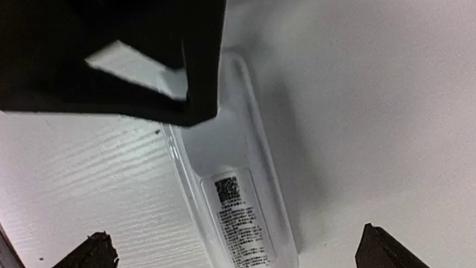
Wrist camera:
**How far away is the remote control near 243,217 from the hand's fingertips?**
0.050m

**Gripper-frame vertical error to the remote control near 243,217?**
down 0.028m

